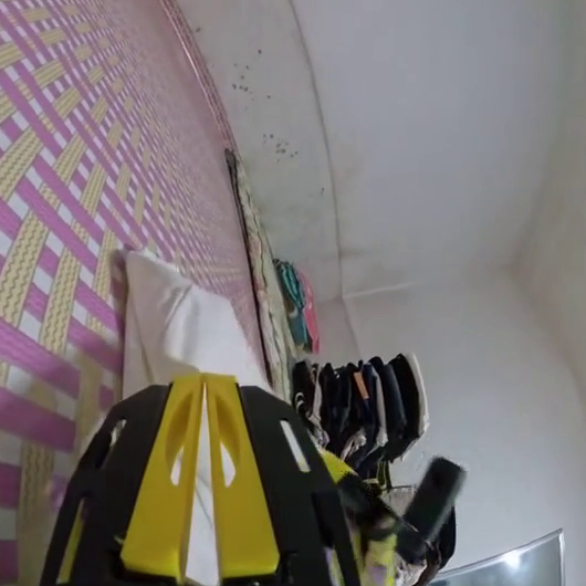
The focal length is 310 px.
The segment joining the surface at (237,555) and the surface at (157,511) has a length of 22 millimetres.
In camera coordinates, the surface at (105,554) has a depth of 40 millimetres.
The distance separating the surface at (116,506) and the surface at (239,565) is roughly 33 millimetres.
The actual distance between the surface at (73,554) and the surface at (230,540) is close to 37 millimetres.
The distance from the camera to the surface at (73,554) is 38 millimetres.
